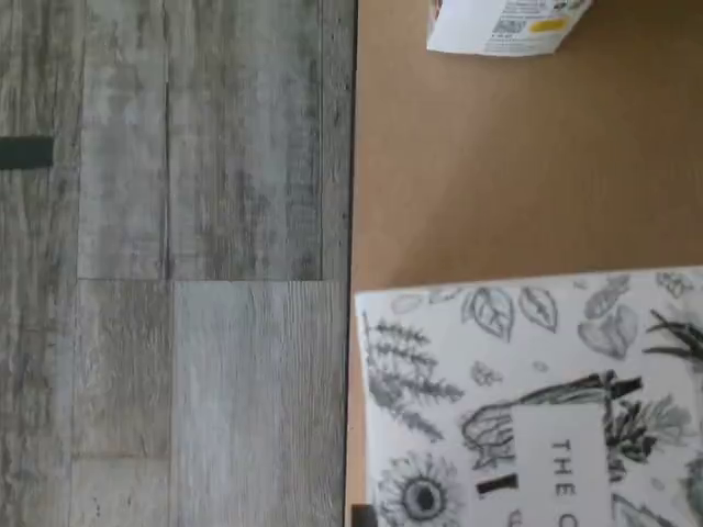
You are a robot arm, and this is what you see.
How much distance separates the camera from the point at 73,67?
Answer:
37.5 cm.
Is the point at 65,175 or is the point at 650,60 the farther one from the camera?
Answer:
The point at 65,175.
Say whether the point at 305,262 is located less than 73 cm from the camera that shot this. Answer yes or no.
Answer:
Yes.
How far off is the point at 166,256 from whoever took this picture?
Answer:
36.9 cm.
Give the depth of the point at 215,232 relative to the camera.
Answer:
37.1 cm.
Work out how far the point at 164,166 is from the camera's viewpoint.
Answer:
37.2 cm.
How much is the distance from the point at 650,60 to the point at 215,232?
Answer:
23.5 cm.
